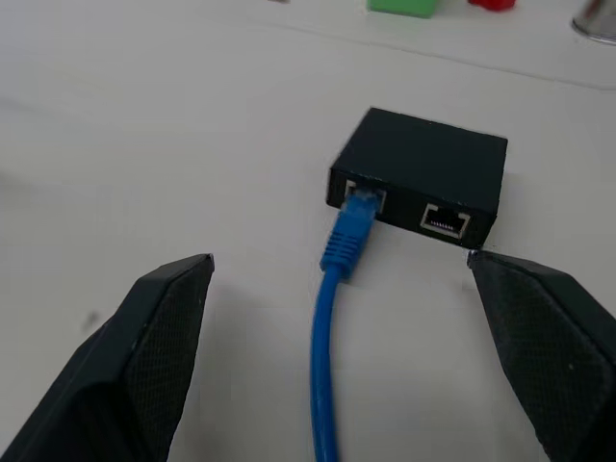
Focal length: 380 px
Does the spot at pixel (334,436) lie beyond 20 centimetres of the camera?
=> no
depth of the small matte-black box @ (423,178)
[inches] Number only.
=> 5.2
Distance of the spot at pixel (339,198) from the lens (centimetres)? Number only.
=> 14.3
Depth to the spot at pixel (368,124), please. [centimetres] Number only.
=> 15.6
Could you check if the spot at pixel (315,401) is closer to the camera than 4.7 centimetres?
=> no
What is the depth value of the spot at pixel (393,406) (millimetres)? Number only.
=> 97
